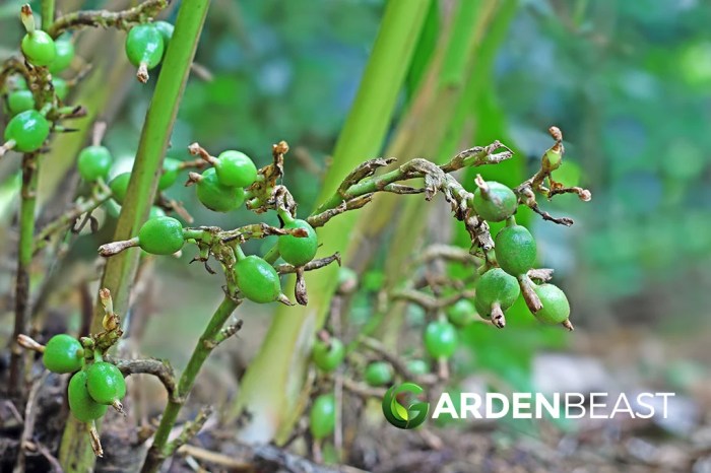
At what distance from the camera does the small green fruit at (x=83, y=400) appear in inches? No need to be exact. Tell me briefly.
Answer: Approximately 14 inches.
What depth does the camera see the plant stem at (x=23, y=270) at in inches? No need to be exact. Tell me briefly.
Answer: 18 inches or so.
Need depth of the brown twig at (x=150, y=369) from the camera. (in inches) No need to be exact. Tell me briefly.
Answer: Somewhere near 15 inches.
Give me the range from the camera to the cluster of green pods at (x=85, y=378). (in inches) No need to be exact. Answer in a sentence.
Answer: The depth is 14 inches.
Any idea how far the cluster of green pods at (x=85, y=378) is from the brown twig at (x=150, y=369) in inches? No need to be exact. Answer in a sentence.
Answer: That's roughly 1 inch.
